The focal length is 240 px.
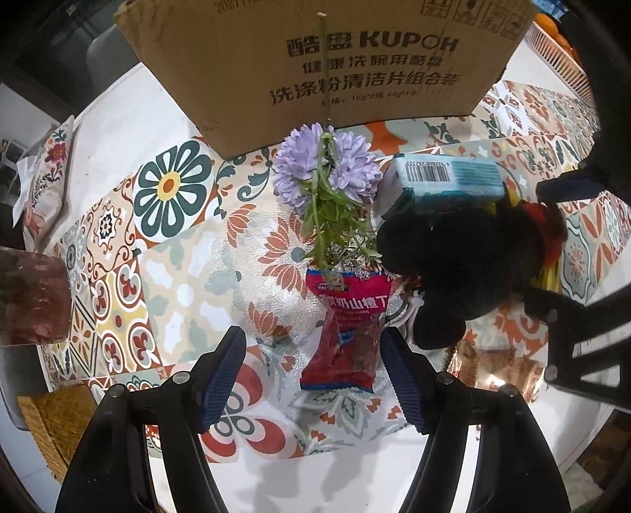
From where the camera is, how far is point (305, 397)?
0.154 meters

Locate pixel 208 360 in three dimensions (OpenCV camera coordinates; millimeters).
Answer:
(-42, 38, 87)

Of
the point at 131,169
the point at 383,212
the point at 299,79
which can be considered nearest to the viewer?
the point at 299,79

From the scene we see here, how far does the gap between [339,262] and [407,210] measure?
0.048 metres

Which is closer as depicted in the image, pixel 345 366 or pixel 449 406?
pixel 449 406

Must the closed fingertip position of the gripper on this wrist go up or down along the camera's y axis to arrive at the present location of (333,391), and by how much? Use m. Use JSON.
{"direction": "down", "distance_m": 0.050}

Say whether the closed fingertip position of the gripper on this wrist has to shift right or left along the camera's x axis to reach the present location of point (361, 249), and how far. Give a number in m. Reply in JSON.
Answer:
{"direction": "right", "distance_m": 0.029}

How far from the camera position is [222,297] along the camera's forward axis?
166 mm

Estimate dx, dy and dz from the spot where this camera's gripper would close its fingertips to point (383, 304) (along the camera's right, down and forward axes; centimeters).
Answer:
(4.3, -1.3, 1.1)

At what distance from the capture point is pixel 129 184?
0.186 m

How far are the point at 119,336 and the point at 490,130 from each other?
1.355 feet

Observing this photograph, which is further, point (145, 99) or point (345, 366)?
point (145, 99)

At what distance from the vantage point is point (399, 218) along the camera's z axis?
12.4 centimetres

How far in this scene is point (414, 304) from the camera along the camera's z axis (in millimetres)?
154

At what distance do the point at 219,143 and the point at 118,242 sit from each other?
0.143 meters

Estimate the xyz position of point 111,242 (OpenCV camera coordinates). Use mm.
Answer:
(-203, -27, 182)

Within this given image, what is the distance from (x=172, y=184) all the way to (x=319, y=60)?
0.521ft

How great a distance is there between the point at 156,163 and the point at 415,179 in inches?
8.87

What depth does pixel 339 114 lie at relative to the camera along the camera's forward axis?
0.149 m

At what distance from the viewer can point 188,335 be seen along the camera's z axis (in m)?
0.165

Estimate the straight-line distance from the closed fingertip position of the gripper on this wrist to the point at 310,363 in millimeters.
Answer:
20

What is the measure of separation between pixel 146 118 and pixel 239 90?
0.655 ft

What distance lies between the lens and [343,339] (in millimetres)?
122

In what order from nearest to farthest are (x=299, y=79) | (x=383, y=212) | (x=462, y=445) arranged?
(x=462, y=445) < (x=299, y=79) < (x=383, y=212)

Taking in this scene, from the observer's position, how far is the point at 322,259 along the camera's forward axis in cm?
13.4

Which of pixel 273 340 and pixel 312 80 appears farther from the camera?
pixel 273 340

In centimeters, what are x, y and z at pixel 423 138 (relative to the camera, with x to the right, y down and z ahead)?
(9.1, -10.8, 16.5)
